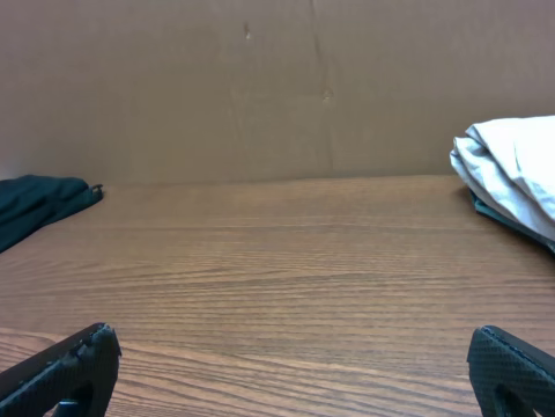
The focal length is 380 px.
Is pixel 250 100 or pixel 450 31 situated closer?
pixel 450 31

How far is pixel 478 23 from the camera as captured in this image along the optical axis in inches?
18.85

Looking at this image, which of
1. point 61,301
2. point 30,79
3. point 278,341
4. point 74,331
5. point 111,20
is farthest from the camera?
point 30,79

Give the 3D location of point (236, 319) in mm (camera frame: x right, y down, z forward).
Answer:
(-40, 108, 368)

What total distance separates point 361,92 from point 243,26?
7.75 inches

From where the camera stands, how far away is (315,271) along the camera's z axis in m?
0.416

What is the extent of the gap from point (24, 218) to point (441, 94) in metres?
0.692

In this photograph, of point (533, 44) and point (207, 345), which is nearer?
point (207, 345)

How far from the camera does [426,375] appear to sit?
0.278 metres

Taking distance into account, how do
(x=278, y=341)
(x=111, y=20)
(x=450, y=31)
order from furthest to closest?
(x=111, y=20)
(x=450, y=31)
(x=278, y=341)

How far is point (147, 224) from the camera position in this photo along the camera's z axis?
0.591m

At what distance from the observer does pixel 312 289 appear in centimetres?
39.1

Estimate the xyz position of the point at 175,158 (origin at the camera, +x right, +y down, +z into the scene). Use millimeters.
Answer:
(-185, -92, 690)

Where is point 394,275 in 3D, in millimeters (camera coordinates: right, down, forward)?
(123, 70, 388)

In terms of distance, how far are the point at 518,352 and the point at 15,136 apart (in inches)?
35.60

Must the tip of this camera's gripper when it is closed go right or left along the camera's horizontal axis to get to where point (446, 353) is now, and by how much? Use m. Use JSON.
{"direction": "right", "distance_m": 0.131}

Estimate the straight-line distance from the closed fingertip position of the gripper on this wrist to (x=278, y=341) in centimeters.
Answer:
25.4

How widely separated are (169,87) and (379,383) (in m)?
0.536

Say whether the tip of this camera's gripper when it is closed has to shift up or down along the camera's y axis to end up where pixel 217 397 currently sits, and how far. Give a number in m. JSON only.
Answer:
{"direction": "down", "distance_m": 0.113}

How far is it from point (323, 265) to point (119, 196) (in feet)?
1.508

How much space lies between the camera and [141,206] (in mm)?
656

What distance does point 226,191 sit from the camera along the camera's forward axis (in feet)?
2.155

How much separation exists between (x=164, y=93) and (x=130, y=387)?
46.4 cm

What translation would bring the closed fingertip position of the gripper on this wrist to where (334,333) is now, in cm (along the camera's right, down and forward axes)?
(4.7, 7.6, 23.7)

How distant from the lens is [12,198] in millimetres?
686

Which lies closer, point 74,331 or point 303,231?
point 74,331

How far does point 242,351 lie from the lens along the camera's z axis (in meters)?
0.331
